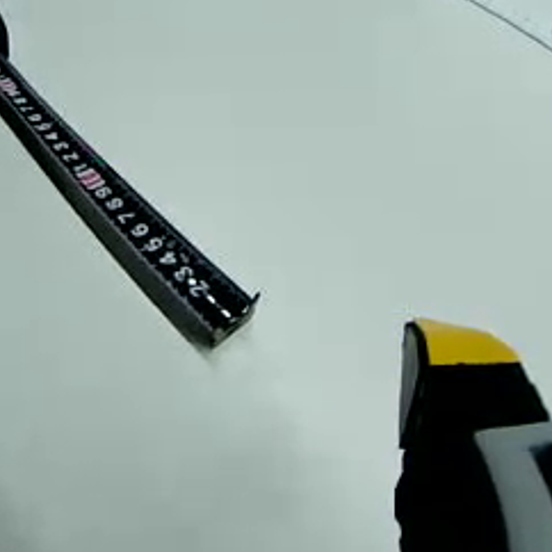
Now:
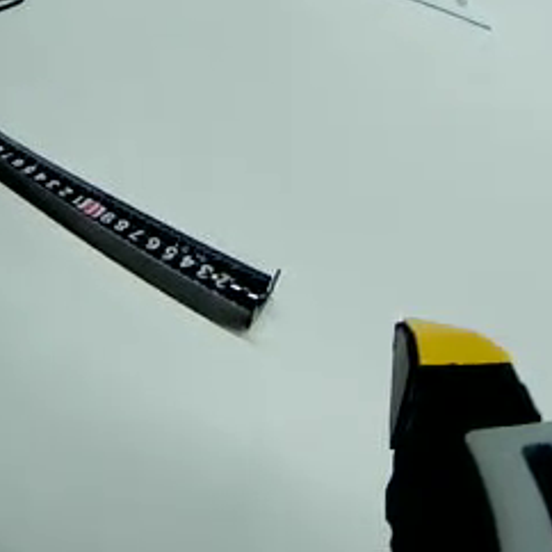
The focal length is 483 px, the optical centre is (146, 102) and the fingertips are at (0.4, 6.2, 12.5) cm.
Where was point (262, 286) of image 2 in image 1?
[239, 306]
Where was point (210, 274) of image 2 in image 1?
[188, 278]
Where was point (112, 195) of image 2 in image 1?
[114, 169]
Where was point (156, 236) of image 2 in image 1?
[145, 222]
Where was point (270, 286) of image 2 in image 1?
[247, 307]
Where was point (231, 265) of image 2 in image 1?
[212, 273]
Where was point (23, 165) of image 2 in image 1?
[40, 121]
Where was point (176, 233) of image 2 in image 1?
[166, 225]
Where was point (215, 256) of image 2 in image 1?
[198, 259]
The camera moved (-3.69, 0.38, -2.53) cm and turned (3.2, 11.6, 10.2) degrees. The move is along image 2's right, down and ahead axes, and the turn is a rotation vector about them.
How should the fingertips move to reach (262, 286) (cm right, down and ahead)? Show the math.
In image 1: (239, 306)
Lens distortion: noticeable, but triangulation still works here
With the camera's turn undone = (239, 306) rotated by (-3.2, -11.6, -10.2) degrees = (178, 322)
Shift in x = 178 - 262 = -84 px
Pixels from centre = 178 - 146 = 32 px
Depth = (focal length · move right - pixels from centre · move ahead) / shift = (483 · (-3.69) - 32 · (-2.53)) / (-84) = (-1782.27 - (-80.96)) / (-84) = -1701.31 / (-84) = 20.3 cm
Right of the camera ≈ 5.2 cm
Down from the camera ≈ 8.3 cm
From the fingertips = (right, down, depth) - fingertips = (5.2, 8.3, 20.3) - (0.4, 6.2, 12.5) = (4.8, 2.1, 7.8) cm
Would closing now pinch that exact spot? no
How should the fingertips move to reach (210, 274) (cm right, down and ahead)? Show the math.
In image 1: (188, 278)
Lens distortion: small
With the camera's turn undone = (188, 278) rotated by (-3.2, -11.6, -10.2) degrees = (124, 307)
Shift in x = 124 - 210 = -86 px
Pixels from centre = 124 - 146 = -22 px
Depth = (focal length · move right - pixels from centre · move ahead) / shift = (483 · (-3.69) - (-22) · (-2.53)) / (-86) = (-1782.27 - 55.66) / (-86) = -1837.93 / (-86) = 21.4 cm
Right of the camera ≈ 3.0 cm
Down from the camera ≈ 8.0 cm
From the fingertips = (right, down, depth) - fingertips = (3.0, 8.0, 21.4) - (0.4, 6.2, 12.5) = (2.6, 1.8, 8.9) cm
Would closing now pinch that exact spot? no
